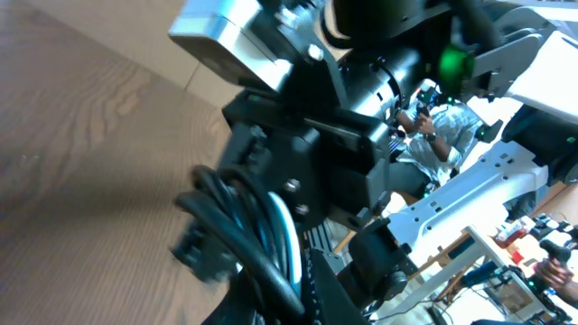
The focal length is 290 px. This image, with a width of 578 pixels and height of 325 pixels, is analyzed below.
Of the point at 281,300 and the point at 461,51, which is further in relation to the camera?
the point at 461,51

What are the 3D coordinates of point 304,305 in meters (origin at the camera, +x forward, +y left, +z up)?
(0.070, -0.003, -0.034)

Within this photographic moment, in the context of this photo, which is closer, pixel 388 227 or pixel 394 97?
pixel 394 97

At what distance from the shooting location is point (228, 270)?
0.464 feet

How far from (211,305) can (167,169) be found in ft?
0.82

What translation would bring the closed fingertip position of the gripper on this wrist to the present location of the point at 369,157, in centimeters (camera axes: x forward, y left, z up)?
(4.2, -3.8, 3.6)

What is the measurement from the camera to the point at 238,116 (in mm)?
165

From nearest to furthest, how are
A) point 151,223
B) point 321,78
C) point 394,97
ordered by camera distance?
1. point 321,78
2. point 394,97
3. point 151,223

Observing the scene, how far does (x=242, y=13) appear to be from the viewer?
107 millimetres

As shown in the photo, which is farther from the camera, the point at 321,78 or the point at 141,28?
the point at 141,28

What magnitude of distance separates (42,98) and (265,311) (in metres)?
0.57

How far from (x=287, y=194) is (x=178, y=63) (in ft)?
2.45

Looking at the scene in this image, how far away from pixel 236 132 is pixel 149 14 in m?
0.72

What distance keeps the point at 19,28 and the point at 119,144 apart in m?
0.36

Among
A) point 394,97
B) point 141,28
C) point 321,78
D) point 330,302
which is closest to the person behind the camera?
point 330,302

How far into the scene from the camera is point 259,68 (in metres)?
0.12

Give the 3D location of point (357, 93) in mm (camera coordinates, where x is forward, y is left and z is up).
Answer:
(172, -39, 40)

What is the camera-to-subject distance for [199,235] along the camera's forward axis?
0.469 feet

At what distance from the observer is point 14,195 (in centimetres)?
32.0

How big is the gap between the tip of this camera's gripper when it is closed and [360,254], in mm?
335

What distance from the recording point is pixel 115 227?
36.2 cm

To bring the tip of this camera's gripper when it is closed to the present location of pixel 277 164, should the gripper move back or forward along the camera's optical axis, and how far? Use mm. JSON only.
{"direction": "forward", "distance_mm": 44}

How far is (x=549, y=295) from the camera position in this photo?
117.0cm

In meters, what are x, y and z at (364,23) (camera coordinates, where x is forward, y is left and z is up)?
(0.168, -0.042, 0.080)

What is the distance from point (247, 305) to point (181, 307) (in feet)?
1.06

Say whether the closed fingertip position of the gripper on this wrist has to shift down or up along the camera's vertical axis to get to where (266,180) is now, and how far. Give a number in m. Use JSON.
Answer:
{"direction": "up", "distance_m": 0.025}

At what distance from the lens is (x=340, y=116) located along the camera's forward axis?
14.1cm
